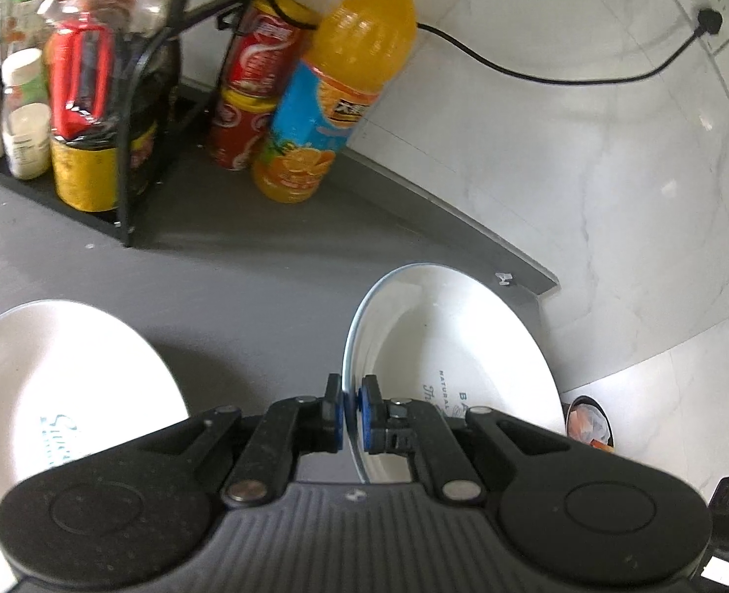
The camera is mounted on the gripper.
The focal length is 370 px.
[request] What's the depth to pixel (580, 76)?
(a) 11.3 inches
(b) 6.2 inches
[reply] (a) 11.3 inches
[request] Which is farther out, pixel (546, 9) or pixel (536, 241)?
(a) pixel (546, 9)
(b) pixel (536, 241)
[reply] (b) pixel (536, 241)
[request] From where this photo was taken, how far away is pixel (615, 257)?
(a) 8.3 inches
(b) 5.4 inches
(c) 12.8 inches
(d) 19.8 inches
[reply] (d) 19.8 inches
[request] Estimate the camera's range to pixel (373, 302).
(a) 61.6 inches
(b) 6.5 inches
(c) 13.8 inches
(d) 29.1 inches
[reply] (b) 6.5 inches
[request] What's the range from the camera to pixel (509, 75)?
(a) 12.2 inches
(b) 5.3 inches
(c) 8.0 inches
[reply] (a) 12.2 inches
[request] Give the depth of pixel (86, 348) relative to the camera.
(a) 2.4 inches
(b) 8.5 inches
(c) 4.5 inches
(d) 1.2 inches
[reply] (b) 8.5 inches
